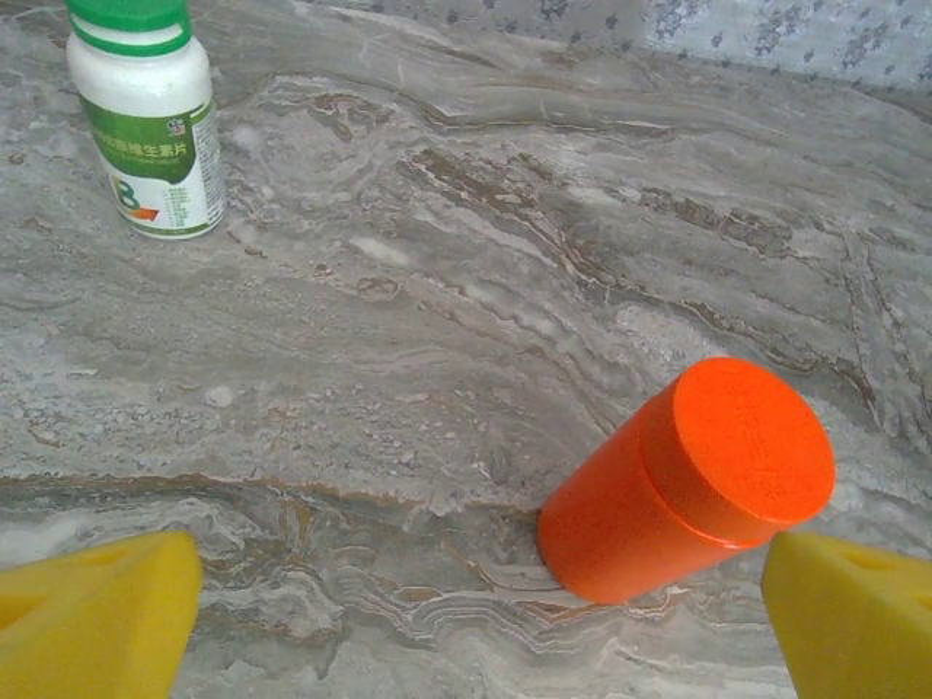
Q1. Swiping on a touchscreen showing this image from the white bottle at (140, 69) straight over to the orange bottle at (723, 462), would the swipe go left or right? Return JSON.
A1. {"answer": "right"}

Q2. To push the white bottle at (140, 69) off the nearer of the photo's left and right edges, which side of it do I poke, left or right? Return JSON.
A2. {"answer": "right"}

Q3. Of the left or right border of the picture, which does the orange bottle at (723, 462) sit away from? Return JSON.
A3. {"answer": "left"}

